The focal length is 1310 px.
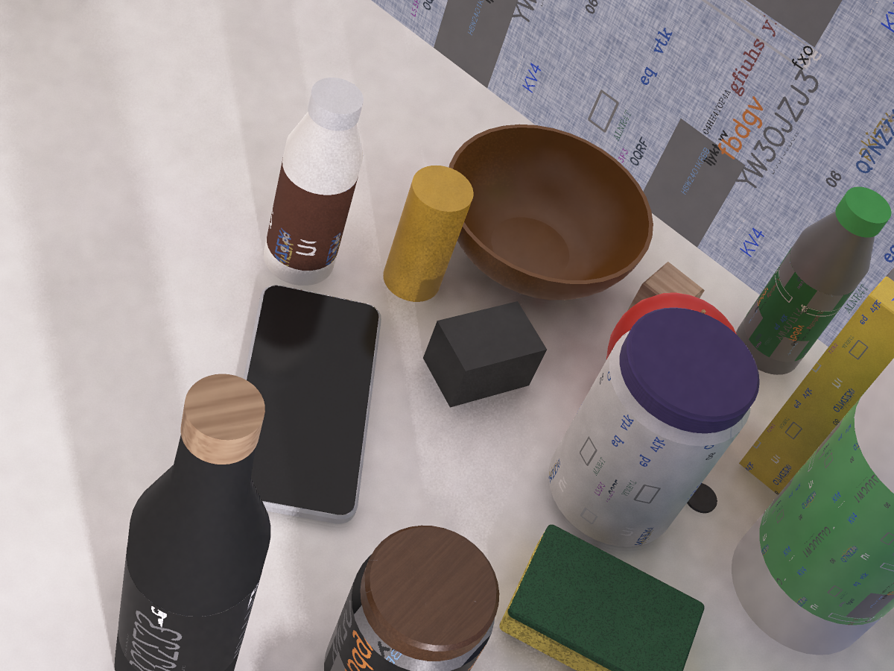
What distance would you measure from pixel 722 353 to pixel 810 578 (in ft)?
0.438

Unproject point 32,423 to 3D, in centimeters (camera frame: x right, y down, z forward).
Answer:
(-23.1, 4.9, 73.1)

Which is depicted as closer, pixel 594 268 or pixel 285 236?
pixel 285 236

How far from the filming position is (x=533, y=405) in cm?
82.4

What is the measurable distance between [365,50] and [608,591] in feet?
1.549

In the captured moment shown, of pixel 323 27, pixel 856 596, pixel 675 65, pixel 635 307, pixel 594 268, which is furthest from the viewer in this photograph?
pixel 675 65

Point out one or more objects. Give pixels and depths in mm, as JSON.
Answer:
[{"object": "jar", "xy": [652, 426], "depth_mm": 684}, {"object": "bottle", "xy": [316, 185], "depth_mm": 768}]

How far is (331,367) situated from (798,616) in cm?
30.7

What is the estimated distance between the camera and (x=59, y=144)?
862mm

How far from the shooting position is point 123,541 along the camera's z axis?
701 mm

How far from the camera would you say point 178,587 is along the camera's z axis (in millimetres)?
542

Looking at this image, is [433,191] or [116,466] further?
[433,191]

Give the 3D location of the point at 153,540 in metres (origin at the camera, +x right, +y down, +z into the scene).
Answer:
(-0.120, 0.084, 0.538)

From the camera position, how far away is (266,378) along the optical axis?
0.778m

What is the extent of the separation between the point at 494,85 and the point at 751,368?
732 mm

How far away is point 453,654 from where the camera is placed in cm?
60.0

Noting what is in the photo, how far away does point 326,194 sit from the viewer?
2.541ft

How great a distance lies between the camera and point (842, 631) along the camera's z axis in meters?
0.738
